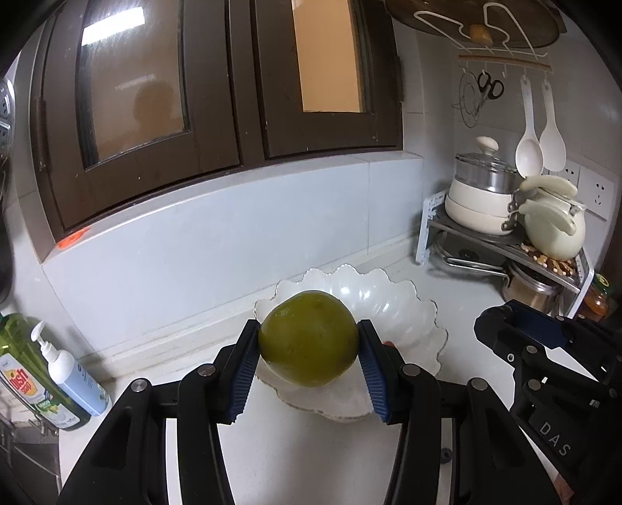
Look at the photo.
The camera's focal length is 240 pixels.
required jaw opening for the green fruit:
1.7 inches
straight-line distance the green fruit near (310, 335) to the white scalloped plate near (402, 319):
12.6 inches
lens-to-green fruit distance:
3.7 inches
